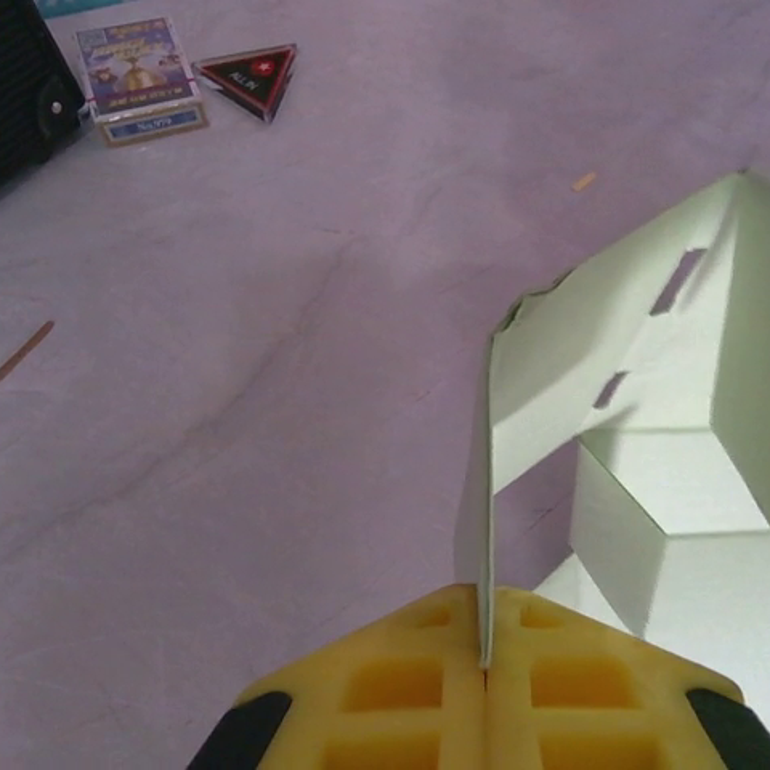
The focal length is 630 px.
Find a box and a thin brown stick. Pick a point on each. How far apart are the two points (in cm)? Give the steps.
Box: at (138, 81), depth ~ 36.9 cm
Thin brown stick: at (34, 340), depth ~ 30.1 cm
Offset across the image ~ 15.9 cm
Depth offset = 36.9 - 30.1 = 6.8 cm
Distance = sqrt(offset across the image**2 + depth offset**2) = sqrt(15.9**2 + 6.8**2) = 17.3 cm
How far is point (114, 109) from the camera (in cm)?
35.6
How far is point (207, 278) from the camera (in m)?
0.33
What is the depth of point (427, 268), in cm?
34.1
